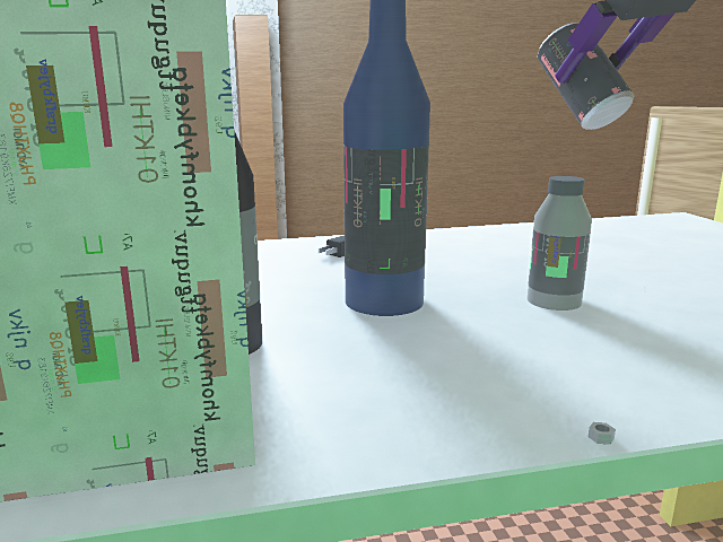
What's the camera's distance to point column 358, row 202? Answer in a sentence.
It's about 20.7 inches away.
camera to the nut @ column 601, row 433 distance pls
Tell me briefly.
14.2 inches from the camera.
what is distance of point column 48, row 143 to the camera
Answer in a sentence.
The depth is 10.2 inches.
